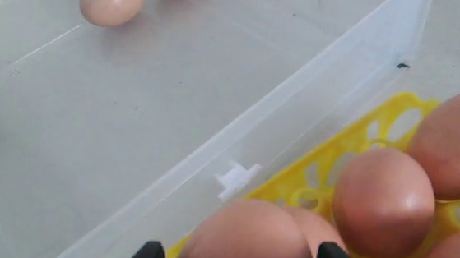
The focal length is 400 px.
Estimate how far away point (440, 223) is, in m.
0.179
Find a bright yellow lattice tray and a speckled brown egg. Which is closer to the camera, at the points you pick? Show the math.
Bright yellow lattice tray: pixel (453, 218), depth: about 17.7 cm
Speckled brown egg: pixel (108, 3), depth: about 31.4 cm
Depths: 17.7 < 31.4
Answer: bright yellow lattice tray
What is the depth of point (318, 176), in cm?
22.3
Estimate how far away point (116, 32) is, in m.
0.349
